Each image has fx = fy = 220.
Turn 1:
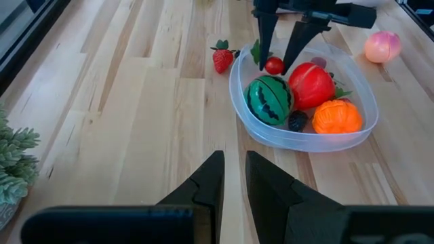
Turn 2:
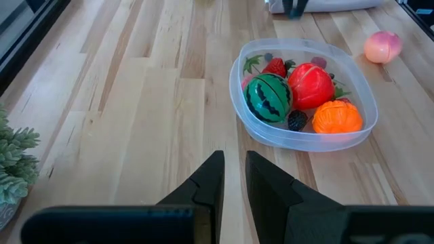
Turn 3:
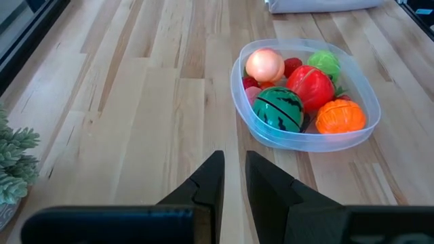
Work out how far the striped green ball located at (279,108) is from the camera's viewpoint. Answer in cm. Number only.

24.0

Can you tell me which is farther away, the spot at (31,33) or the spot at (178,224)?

spot at (31,33)

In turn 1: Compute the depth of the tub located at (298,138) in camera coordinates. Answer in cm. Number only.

24.8

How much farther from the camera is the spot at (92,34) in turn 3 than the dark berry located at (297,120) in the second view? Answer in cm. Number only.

11.5

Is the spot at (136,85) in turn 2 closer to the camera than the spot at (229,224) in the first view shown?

No.

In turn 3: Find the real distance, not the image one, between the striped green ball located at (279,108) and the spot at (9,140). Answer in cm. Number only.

24.5

